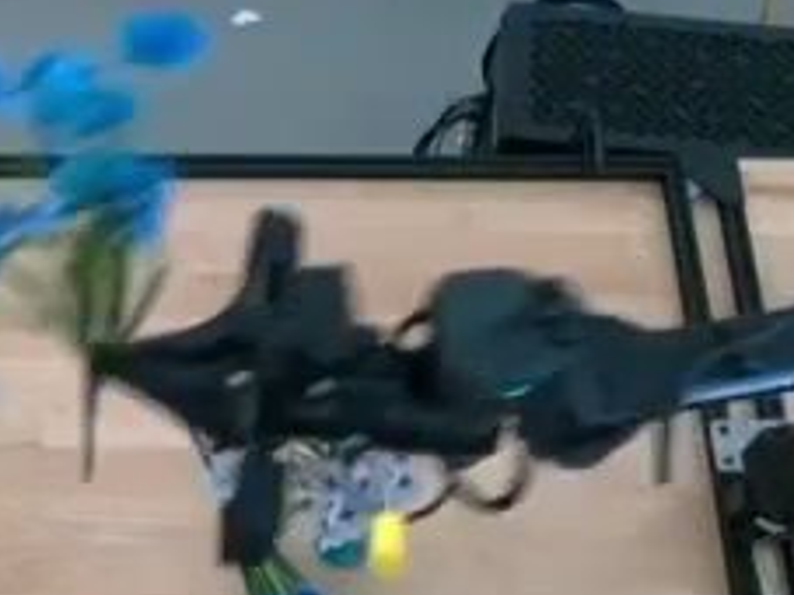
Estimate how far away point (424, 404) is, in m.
0.56
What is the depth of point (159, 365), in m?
0.56
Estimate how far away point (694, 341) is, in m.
0.60
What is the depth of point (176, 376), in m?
0.55
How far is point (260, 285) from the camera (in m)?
0.60
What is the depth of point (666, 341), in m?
0.59
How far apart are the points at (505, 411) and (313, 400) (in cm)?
9.3
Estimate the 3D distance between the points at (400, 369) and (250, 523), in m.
0.12
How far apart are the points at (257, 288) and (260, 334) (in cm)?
4.3
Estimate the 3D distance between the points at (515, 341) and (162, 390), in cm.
17.9
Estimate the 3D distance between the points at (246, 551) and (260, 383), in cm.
8.5
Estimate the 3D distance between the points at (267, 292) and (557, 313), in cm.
16.2
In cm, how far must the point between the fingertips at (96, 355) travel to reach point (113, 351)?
1.1
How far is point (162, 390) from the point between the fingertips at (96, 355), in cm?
3.8
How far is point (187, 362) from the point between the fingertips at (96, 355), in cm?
4.7
